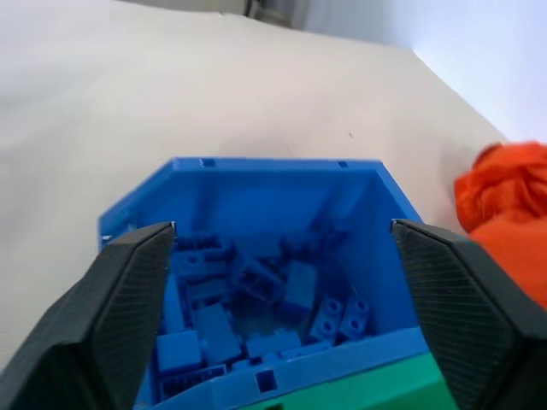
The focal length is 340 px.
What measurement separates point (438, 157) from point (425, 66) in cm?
35.4

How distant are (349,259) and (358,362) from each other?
120 mm

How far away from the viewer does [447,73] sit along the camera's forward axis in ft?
2.10

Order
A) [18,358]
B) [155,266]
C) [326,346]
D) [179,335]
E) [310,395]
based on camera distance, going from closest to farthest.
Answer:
[18,358] < [155,266] < [310,395] < [179,335] < [326,346]

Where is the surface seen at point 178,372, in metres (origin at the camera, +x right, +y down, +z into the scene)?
(-0.041, 0.077, 0.152)

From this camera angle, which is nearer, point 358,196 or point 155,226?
point 155,226

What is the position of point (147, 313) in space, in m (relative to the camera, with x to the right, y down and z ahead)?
(-0.028, 0.025, 0.077)

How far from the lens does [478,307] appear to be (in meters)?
0.06

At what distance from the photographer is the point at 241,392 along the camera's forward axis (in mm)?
117

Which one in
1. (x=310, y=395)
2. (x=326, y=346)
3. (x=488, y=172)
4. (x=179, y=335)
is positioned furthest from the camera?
(x=488, y=172)

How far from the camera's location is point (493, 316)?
0.06 metres

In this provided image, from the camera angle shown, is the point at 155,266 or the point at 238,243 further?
the point at 238,243

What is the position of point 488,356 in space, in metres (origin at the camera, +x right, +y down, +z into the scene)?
(0.041, 0.028, 0.062)

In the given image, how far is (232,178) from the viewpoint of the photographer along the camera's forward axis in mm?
188

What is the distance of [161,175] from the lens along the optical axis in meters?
0.17

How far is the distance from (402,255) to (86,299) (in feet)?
0.26

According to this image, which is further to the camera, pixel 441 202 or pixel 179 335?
pixel 441 202

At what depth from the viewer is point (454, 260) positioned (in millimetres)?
72

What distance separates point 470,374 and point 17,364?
82 millimetres

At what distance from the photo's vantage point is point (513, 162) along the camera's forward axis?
0.33 metres

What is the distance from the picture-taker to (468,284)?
0.219ft

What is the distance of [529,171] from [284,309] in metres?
0.28
